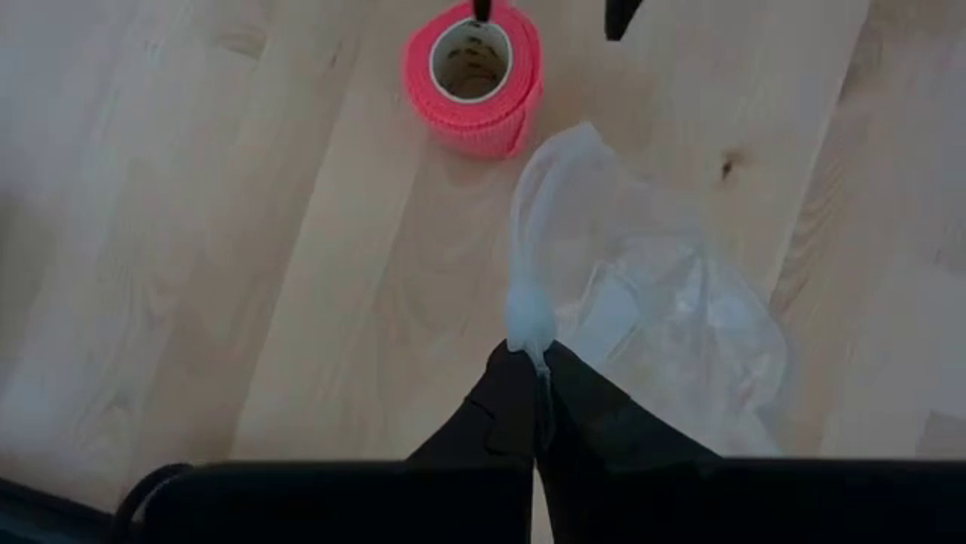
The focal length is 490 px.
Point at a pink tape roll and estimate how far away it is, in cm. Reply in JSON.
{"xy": [471, 62], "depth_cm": 20.3}
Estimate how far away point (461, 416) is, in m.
0.069
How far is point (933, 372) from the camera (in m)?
0.232
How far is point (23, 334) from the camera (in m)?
0.227
